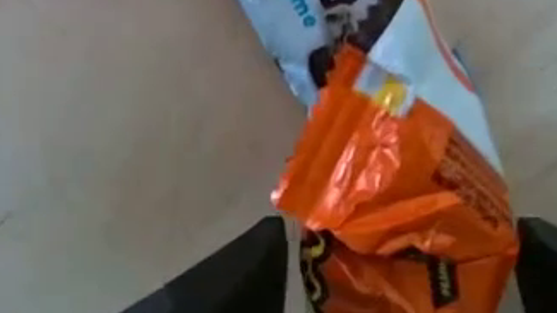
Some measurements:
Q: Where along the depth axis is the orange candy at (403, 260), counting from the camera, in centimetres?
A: 8.5 centimetres.
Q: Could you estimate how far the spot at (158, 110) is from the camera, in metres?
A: 0.116 metres.
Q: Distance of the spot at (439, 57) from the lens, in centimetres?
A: 8.9 centimetres.
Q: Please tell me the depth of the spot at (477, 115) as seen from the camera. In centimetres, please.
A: 9.1 centimetres.
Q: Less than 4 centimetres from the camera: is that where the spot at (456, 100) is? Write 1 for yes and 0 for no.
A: 0
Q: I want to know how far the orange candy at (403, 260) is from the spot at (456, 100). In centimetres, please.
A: 2.8 centimetres.
